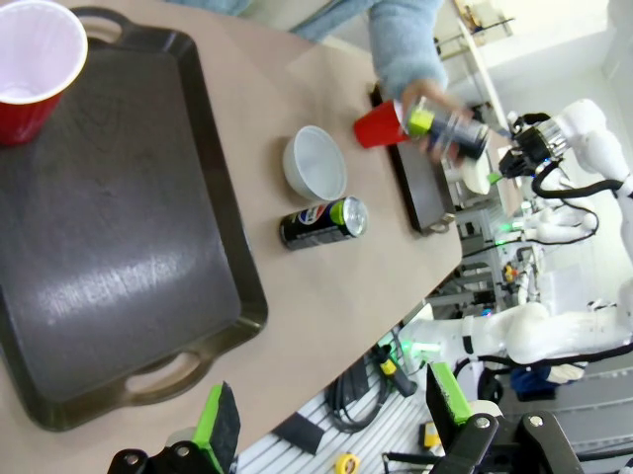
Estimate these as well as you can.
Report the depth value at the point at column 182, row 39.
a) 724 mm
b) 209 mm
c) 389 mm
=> c)
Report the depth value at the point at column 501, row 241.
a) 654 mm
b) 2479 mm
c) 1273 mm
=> b)
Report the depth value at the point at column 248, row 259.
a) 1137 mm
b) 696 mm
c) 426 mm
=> c)
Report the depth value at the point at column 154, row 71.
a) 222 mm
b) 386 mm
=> b)
